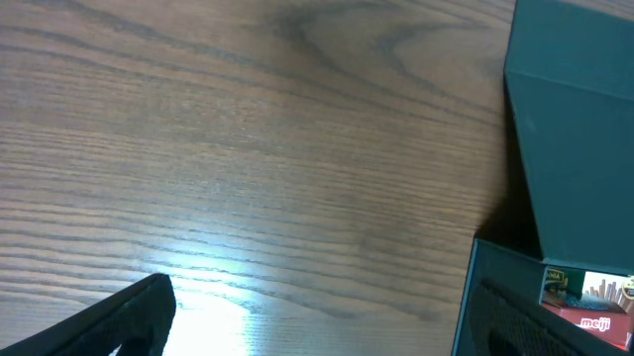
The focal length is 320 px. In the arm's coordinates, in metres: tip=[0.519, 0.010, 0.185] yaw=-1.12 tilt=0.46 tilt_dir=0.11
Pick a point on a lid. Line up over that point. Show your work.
Lid: at (569, 69)
Going straight down, the gripper lands at: (282, 210)
Error right in the image ~ 0.283 m
Error up in the image ~ 0.140 m
Image right, in the arm's axes = (cos(yaw), sin(yaw)) = (cos(-1.12), sin(-1.12)) = (0.436, -0.900)
Image up, in the arm's axes = (-sin(yaw), cos(yaw)) = (0.900, 0.436)
Move = error right * image right + error up * image up = 0.283 * (0.436, -0.900) + 0.140 * (0.900, 0.436) = (0.249, -0.194) m
New position = tip + move = (0.519, 0.010) + (0.249, -0.194) = (0.768, -0.184) m
Distance to move = sqrt(0.249**2 + (-0.194)**2) = 0.316 m
Already lined up (within 0.02 m)? 0.316 >= 0.02, so no
